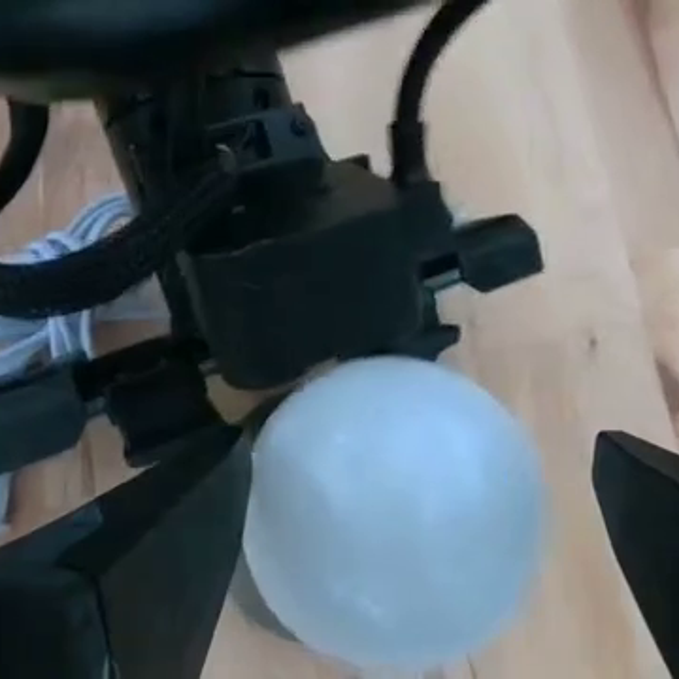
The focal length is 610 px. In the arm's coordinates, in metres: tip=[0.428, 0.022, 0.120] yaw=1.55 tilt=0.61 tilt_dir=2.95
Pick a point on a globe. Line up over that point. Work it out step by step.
Globe: pixel (421, 463)
Spot straight below the gripper: (416, 439)
Gap right in the image ≈ 0.001 m
Gap up in the image ≈ -0.004 m
Image right, in the arm's axes = (cos(yaw), sin(yaw)) = (cos(1.55), sin(1.55)) = (0.021, 1.000)
Image up, in the arm's axes = (-sin(yaw), cos(yaw)) = (-1.000, 0.021)
Move = gap right * image right + gap up * image up = 0.001 * (0.021, 1.000) + (-0.004) * (-1.000, 0.021) = (0.004, 0.001) m
Goal = tip + move = (0.428, 0.022) + (0.004, 0.001) = (0.432, 0.023) m
Length of the move = sqrt(0.004^2 + 0.001^2) = 0.004 m
Lined up already (within 0.02 m)? 0.004 < 0.02, so yes
